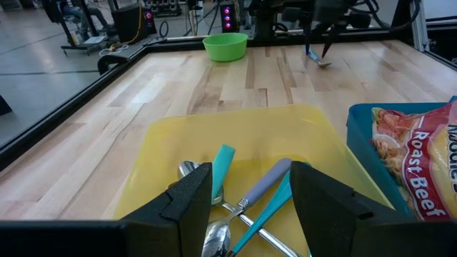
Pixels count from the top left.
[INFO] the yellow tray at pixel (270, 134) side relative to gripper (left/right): Right
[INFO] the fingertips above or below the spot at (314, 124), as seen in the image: Below
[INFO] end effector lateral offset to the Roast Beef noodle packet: Right 13.3 cm
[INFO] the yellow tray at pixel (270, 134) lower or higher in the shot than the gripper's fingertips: Higher
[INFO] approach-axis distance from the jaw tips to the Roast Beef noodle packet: 6.9 cm
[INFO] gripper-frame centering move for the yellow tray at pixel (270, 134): Right 3.5 cm, down 4.0 cm
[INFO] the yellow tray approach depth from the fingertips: 15.3 cm
